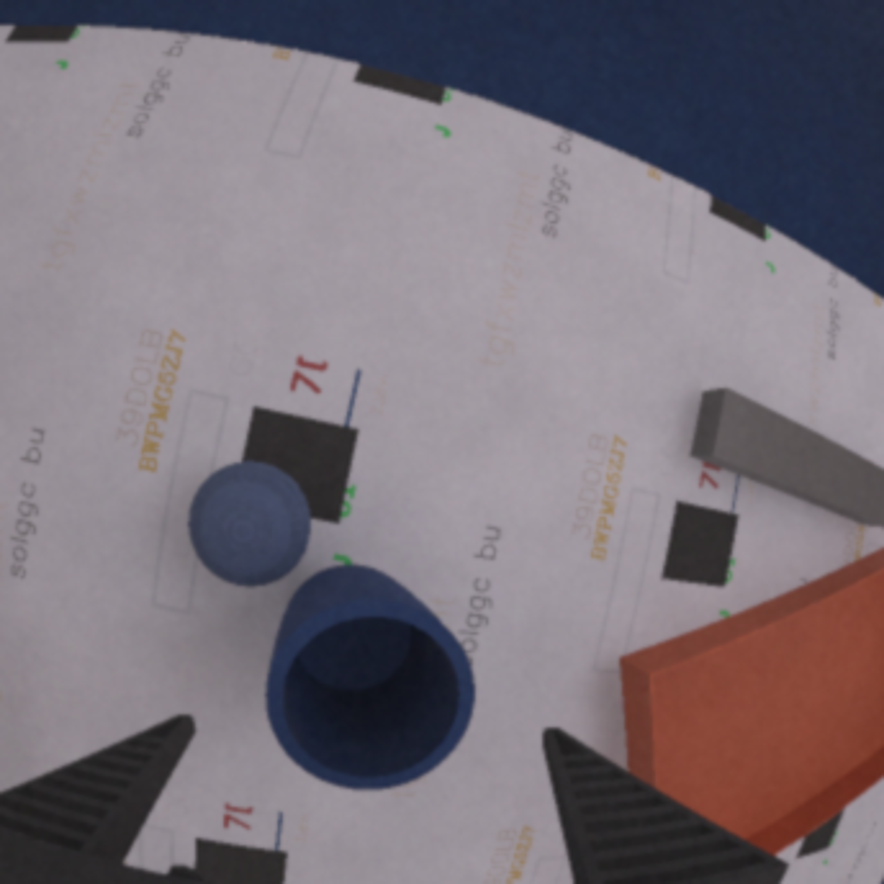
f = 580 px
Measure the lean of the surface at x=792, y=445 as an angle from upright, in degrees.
90
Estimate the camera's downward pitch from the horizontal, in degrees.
77
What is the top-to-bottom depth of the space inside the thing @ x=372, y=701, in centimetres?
6.5
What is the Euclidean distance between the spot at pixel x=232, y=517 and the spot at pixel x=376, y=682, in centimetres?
9.1
